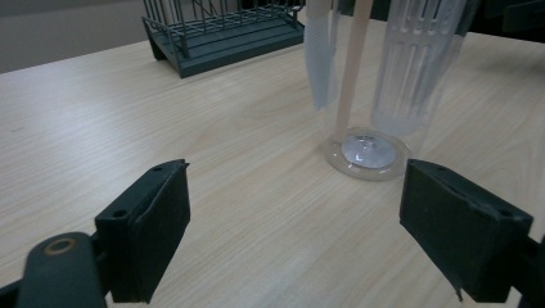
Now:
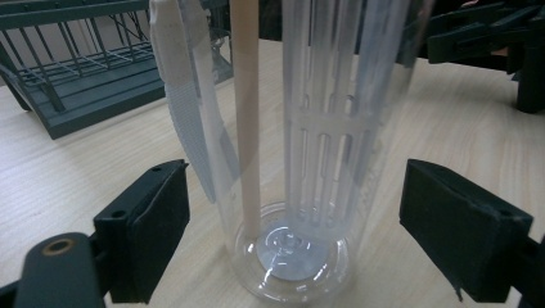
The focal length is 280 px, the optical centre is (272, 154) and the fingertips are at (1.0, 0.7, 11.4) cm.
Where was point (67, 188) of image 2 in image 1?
[194, 109]
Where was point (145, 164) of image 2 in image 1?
[252, 98]
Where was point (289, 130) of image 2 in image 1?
[388, 45]
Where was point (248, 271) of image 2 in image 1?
[336, 160]
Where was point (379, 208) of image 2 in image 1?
[437, 138]
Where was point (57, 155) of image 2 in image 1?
[186, 89]
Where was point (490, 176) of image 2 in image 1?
[541, 134]
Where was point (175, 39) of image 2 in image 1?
out of view
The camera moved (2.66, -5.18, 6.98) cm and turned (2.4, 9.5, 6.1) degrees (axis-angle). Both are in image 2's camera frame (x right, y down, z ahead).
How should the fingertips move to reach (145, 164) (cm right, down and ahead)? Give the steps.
In image 1: (252, 98)
Lens distortion: small
With the camera's turn undone = (252, 98) rotated by (-2.4, -9.5, -6.1) degrees = (199, 114)
Disparity in x = 199 - 145 = 54 px
Pixels from centre = 199 - 272 = -73 px
Depth = (focal length * move right - pixels from centre * move ahead) / disparity = (280 * 2.66 - (-73) * 6.98) / 54 = (744.8 - (-509.54)) / 54 = 1254.34 / 54 = 23.2 cm
Right of the camera = (x - centre x) * depth / focal length = (145 - 272) * 23.2 / 280 = -10.5 cm
Down from the camera = (y - centre y) * depth / focal length = (164 - 154) * 23.2 / 280 = 0.8 cm
Offset = (right, down, depth) - fingertips = (-10.5, 0.8, 23.2) - (1.0, 0.7, 11.4) = (-11.5, 0.1, 11.8) cm
Would the fingertips close on that exact spot? no
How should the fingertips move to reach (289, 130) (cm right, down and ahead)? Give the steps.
In image 1: (388, 45)
Lens distortion: small
With the camera's turn undone = (388, 45) rotated by (-2.4, -9.5, -6.1) degrees = (325, 55)
Disparity in y = 55 - 130 = -75 px
Pixels from centre = 55 - 154 = -99 px
Depth = (focal length * move down - pixels from centre * move ahead) / disparity = (280 * (-5.18) - (-99) * 6.98) / (-75) = (-1450.4 - (-691.02)) / (-75) = -759.38 / (-75) = 10.1 cm
Right of the camera = (x - centre x) * depth / focal length = (289 - 272) * 10.1 / 280 = 0.6 cm
Down from the camera = (y - centre y) * depth / focal length = (130 - 154) * 10.1 / 280 = -0.9 cm
Offset = (right, down, depth) - fingertips = (0.6, -0.9, 10.1) - (1.0, 0.7, 11.4) = (-0.4, -1.6, -1.3) cm
Would the fingertips close on that exact spot? no
